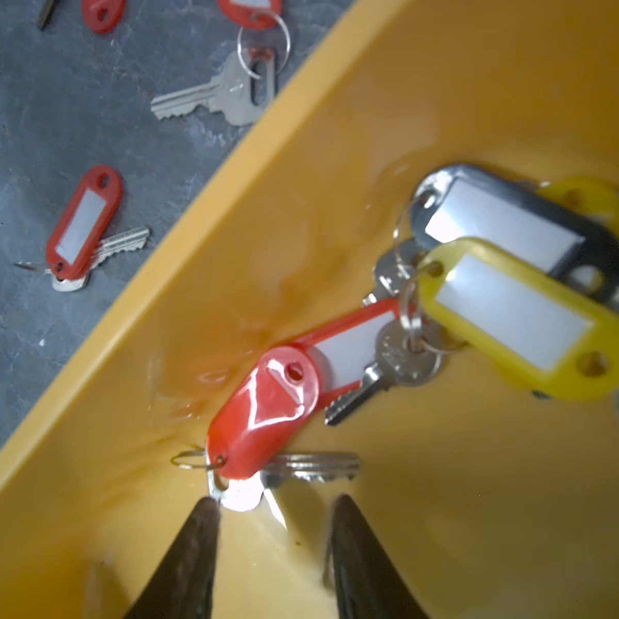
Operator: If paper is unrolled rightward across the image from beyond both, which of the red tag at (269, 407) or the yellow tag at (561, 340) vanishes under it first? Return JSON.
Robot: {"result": "the red tag"}
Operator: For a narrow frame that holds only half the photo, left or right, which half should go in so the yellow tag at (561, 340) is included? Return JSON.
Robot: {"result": "right"}
